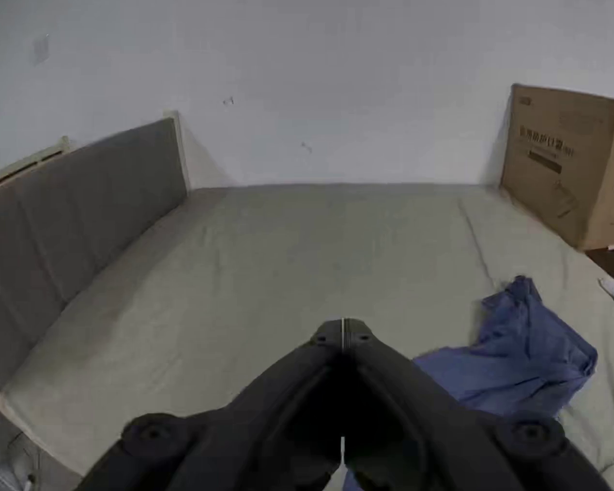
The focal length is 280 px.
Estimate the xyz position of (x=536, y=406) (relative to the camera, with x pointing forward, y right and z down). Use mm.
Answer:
(275, 332, 265)

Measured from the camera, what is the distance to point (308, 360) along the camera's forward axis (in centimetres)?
9.0

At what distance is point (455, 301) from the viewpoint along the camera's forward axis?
52.3cm

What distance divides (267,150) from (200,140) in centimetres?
32.5

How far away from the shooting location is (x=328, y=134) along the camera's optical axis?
107.9 cm

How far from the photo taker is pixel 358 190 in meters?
1.088

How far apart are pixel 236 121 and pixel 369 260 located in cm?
83.9

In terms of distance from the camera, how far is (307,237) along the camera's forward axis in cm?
79.8

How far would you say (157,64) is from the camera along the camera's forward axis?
963 mm

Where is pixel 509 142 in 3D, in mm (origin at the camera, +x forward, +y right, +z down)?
(954, 913, -446)

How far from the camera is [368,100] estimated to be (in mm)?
983

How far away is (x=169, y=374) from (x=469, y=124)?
4.349ft

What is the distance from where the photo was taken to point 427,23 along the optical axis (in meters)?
0.767

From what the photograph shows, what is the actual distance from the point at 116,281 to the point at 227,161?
0.740m

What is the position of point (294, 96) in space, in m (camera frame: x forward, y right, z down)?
(1.010, -0.063, -0.599)

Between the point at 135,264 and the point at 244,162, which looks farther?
the point at 244,162

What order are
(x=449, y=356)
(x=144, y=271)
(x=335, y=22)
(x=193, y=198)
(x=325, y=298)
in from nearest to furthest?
(x=449, y=356) → (x=325, y=298) → (x=144, y=271) → (x=335, y=22) → (x=193, y=198)

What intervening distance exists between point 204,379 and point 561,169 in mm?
1163

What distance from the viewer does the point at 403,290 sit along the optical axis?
57.8 cm

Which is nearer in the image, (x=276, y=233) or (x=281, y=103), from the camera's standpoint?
(x=276, y=233)

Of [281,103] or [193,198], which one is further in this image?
[193,198]

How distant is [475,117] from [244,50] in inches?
40.61

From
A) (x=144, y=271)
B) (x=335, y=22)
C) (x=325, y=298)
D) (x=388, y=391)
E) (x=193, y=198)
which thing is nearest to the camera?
(x=388, y=391)
